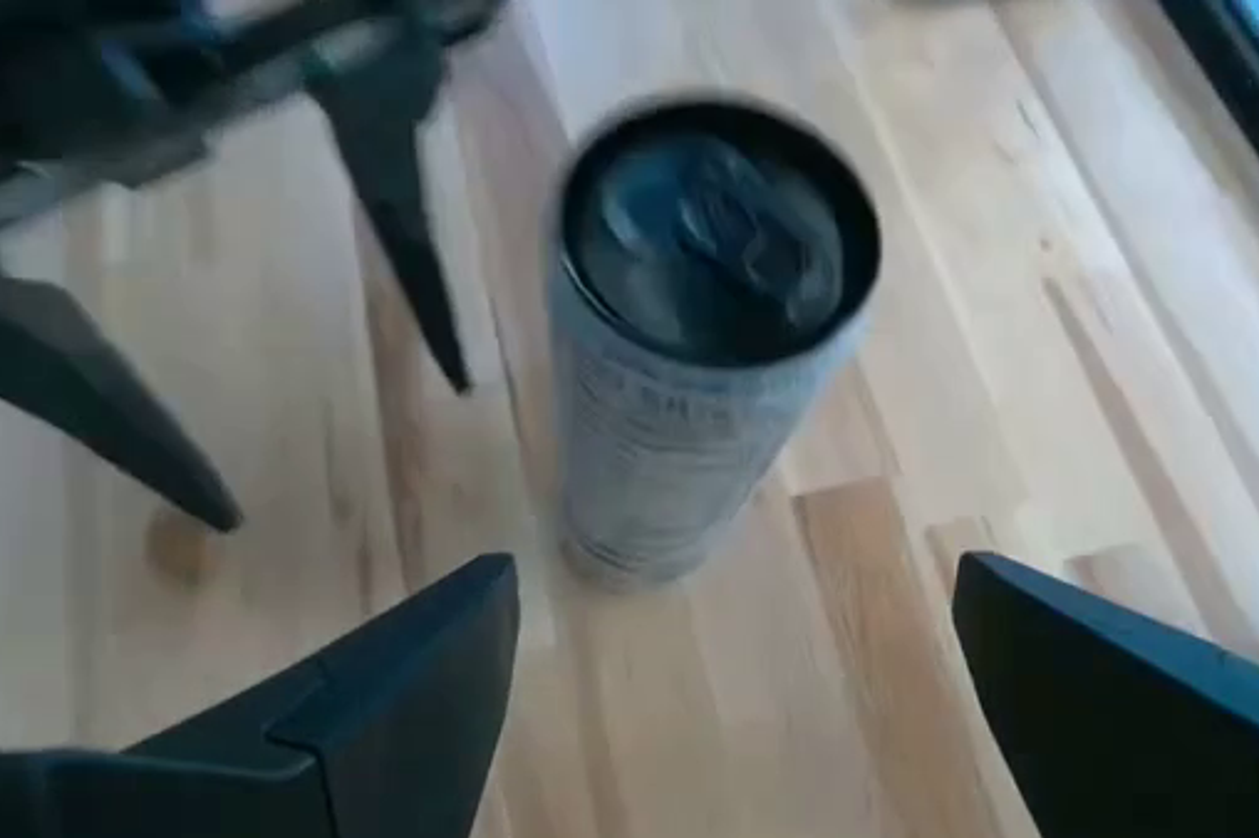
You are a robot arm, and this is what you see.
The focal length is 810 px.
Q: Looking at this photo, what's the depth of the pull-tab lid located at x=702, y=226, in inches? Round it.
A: Its depth is about 5 in.
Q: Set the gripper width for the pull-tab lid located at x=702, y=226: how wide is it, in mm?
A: I'd put it at 45 mm.
